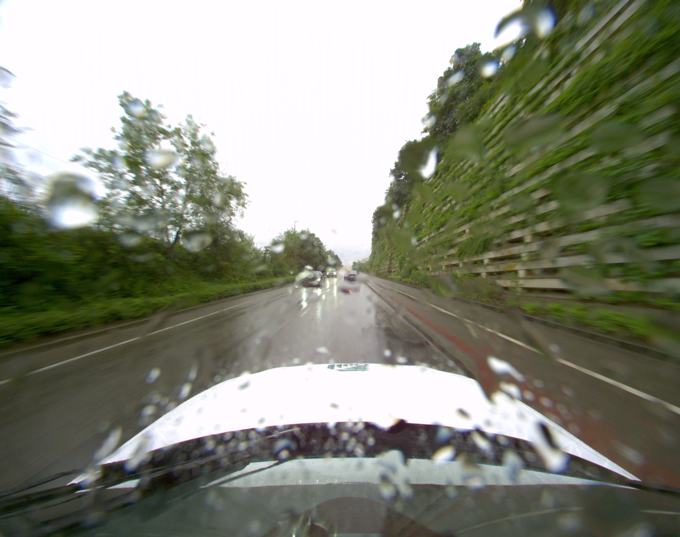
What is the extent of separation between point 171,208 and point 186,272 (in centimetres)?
311

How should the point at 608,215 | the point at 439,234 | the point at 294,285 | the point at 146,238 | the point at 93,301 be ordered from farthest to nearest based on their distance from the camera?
the point at 294,285, the point at 439,234, the point at 146,238, the point at 93,301, the point at 608,215

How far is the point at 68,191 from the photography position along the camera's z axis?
24.0 ft

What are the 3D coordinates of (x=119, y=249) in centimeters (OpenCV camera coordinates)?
(-711, -55, 804)

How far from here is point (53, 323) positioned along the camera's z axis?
17.9 ft

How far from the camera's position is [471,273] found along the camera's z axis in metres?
11.8

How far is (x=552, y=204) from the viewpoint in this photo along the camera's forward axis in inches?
305

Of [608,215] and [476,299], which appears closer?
[608,215]

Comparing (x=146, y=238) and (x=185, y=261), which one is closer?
(x=146, y=238)

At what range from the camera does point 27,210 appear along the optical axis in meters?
5.84

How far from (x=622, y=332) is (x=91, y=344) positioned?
1025 centimetres

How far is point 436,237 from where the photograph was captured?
17693 millimetres

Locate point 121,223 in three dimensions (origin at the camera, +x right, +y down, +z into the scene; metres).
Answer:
(-7.22, -1.40, 8.21)

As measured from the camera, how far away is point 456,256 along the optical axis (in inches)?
535

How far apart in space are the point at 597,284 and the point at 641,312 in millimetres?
1146

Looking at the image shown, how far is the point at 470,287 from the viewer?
458 inches

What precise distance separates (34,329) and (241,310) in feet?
16.6

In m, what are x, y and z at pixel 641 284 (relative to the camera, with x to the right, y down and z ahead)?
(5.80, 0.34, 4.98)

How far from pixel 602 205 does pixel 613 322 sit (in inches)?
119

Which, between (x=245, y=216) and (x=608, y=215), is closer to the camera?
(x=608, y=215)

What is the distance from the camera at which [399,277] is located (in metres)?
24.1

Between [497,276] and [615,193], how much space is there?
191 inches

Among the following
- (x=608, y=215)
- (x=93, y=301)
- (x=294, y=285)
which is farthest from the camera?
(x=294, y=285)
